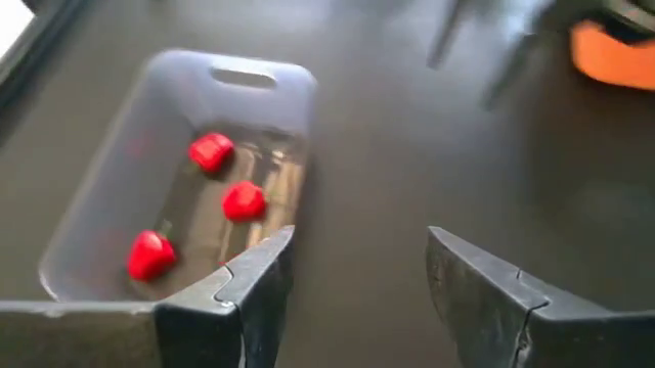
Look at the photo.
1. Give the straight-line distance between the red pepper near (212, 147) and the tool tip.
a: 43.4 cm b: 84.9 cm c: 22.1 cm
c: 22.1 cm
